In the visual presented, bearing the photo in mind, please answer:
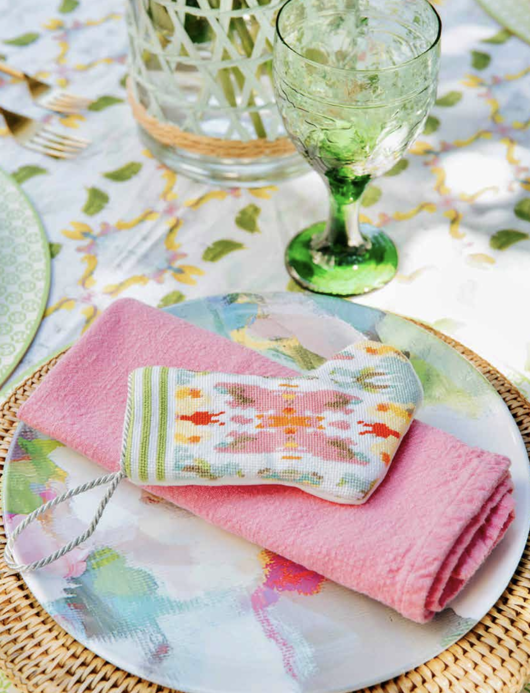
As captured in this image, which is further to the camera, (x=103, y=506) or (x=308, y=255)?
(x=308, y=255)

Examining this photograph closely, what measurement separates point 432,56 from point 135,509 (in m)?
0.37

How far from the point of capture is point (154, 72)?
2.60 ft

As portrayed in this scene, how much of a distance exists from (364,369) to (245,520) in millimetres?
122

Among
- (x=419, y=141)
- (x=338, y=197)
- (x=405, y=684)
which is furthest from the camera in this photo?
(x=419, y=141)

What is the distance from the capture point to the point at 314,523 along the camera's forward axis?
46cm

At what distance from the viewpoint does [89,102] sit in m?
0.91

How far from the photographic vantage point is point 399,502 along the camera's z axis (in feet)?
1.51

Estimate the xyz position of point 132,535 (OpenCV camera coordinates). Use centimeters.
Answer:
(-8, 11, 50)

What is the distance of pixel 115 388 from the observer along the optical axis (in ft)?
1.77

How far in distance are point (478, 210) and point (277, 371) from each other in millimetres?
336

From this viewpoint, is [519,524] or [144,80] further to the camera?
[144,80]

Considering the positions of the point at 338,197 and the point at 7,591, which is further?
the point at 338,197

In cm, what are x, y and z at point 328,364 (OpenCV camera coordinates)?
(4, 1, 53)

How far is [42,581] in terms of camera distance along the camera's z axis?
1.57 ft

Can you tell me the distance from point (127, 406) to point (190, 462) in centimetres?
6

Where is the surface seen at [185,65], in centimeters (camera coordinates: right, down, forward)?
(-7, -26, 78)

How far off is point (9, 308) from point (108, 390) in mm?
214

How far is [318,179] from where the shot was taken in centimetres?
82

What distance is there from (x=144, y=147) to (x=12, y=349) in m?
0.29

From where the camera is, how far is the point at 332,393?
0.51 meters

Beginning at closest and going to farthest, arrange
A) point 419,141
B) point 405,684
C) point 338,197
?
point 405,684 < point 338,197 < point 419,141

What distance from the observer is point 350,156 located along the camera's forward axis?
62 centimetres
